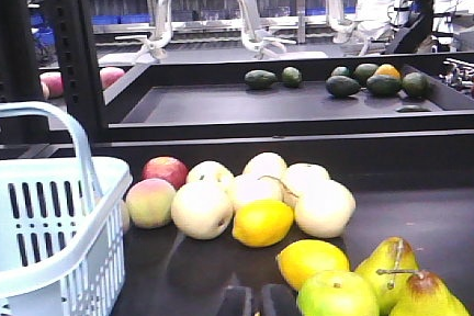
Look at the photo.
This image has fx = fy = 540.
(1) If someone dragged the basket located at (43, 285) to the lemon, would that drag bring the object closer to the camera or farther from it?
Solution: farther
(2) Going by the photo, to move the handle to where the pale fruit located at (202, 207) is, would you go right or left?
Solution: right
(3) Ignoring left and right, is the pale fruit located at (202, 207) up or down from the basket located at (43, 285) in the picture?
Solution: up
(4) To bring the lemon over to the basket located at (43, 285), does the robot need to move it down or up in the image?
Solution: down
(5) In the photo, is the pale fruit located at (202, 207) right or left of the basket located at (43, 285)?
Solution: right
